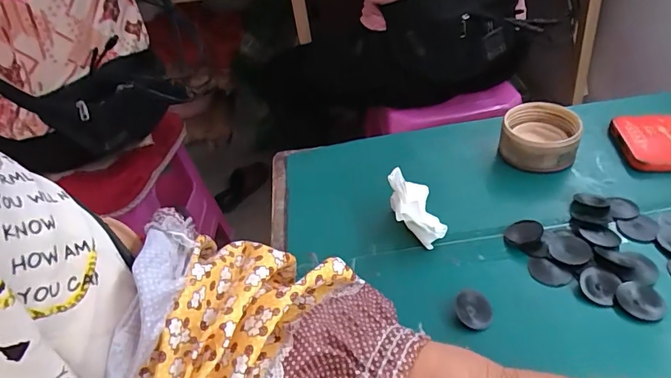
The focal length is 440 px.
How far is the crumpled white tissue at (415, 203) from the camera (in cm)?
35.7
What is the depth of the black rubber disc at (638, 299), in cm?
29.3
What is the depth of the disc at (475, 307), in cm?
29.9
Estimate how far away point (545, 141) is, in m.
0.395
